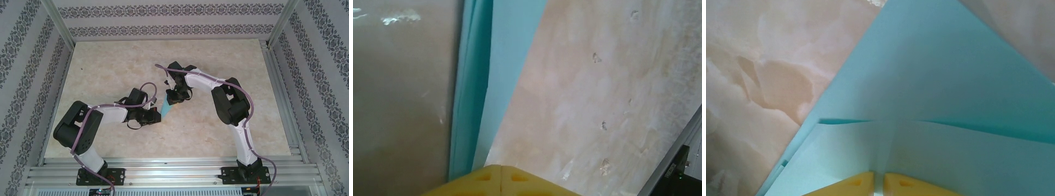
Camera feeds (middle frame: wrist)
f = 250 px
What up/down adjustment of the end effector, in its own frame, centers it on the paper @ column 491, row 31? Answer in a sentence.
In the eye-in-hand camera, the up/down gap between the gripper's aim and the paper @ column 491, row 31 is 0.053m up.
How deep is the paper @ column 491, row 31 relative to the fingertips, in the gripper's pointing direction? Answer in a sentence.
Moving straight along its axis, the tool tip reaches the level of the paper @ column 491, row 31 after 0.016m.
